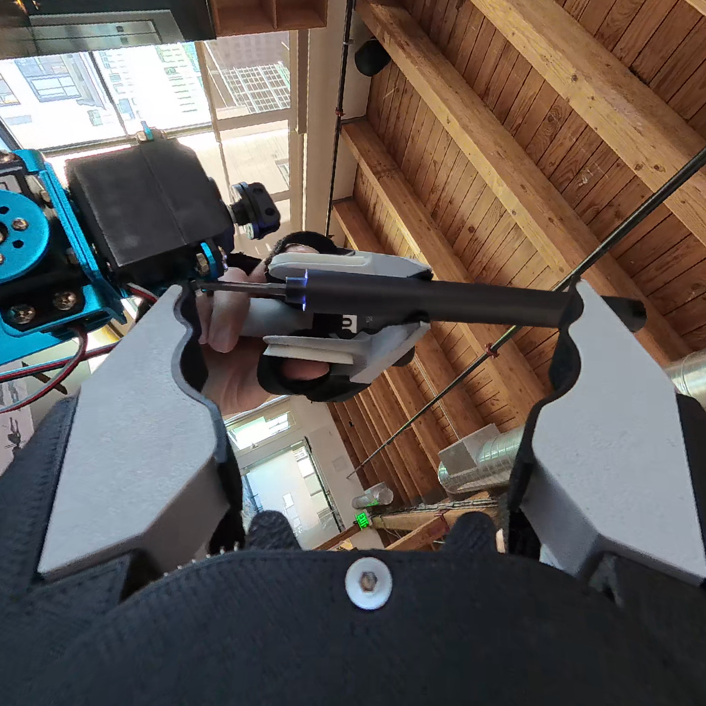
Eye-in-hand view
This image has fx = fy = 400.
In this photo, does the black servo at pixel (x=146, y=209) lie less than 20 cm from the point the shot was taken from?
yes
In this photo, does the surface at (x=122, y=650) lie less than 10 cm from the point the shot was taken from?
yes
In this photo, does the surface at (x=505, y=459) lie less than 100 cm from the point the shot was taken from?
no
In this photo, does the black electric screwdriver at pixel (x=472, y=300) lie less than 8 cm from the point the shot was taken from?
no
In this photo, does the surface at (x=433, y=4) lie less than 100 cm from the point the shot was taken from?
no
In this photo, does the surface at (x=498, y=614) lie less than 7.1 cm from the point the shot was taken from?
yes
